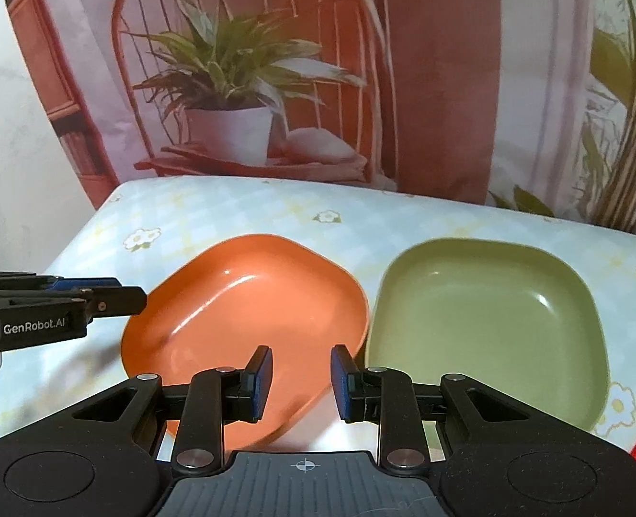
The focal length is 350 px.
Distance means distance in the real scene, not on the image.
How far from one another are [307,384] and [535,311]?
160 millimetres

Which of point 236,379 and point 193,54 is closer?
point 236,379

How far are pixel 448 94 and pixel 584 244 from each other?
0.198 meters

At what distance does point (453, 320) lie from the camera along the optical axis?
0.726 feet

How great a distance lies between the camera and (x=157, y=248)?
1.089ft

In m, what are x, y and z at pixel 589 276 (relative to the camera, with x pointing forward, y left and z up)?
(0.232, -0.224, -0.013)

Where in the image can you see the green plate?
(491, 323)

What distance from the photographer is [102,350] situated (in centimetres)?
24.6

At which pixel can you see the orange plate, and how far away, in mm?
[242, 318], 249 mm

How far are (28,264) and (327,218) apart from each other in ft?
3.065

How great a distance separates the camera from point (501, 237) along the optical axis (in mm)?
281

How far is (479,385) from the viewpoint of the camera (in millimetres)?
83

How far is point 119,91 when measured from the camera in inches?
18.66

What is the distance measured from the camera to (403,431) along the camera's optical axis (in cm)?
6.5

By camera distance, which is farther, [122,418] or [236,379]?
[236,379]

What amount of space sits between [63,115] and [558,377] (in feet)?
2.797

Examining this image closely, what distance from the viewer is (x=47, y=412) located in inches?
8.06

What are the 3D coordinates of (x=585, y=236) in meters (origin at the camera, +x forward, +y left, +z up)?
(0.268, -0.252, 0.022)

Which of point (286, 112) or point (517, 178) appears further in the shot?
point (286, 112)
